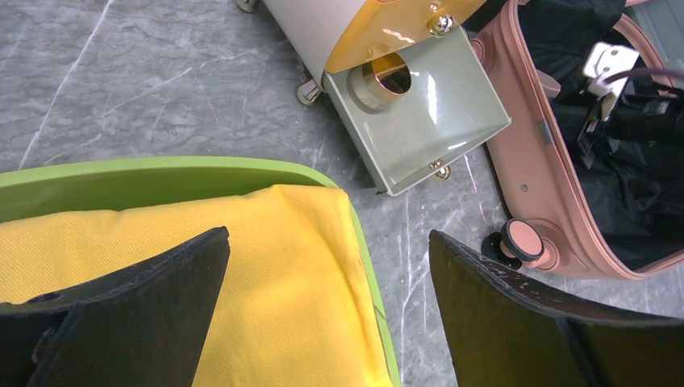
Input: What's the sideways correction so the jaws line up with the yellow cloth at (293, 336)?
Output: Left by 2.6 cm
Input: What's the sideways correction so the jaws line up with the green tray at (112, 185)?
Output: Left by 14.2 cm
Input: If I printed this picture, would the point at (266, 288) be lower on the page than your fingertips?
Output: Yes
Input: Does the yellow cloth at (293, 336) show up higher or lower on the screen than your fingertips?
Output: Lower
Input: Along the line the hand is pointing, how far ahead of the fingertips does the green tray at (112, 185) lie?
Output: 6.3 cm
